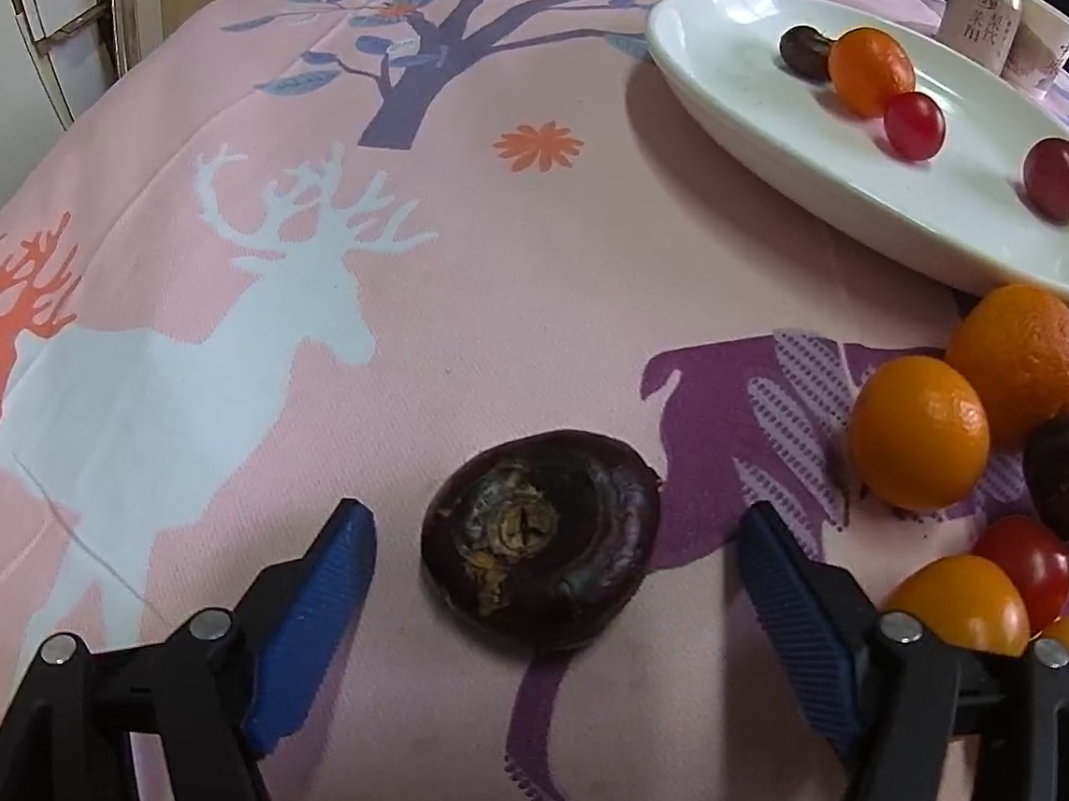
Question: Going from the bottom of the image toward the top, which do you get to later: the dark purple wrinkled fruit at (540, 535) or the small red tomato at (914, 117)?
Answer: the small red tomato

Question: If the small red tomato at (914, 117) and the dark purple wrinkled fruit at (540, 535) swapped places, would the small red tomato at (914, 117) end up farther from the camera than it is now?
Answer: no

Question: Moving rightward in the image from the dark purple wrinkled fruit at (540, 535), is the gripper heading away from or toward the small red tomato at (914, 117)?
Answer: toward

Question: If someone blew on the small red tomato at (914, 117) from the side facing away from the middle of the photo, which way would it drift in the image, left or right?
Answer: left

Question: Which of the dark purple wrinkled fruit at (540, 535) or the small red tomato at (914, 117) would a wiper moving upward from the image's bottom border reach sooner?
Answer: the dark purple wrinkled fruit

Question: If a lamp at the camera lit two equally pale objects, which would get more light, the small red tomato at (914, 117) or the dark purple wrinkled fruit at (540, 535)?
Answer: the dark purple wrinkled fruit

